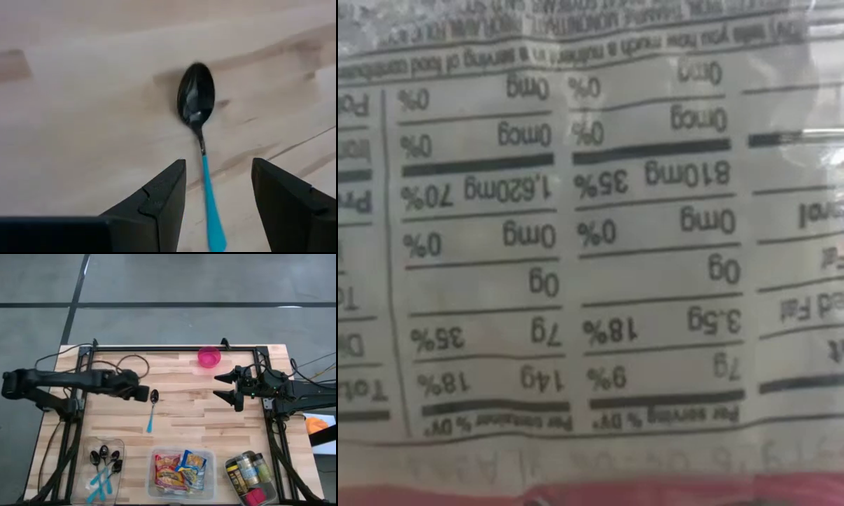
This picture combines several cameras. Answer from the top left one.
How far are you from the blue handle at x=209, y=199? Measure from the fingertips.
14.2 cm
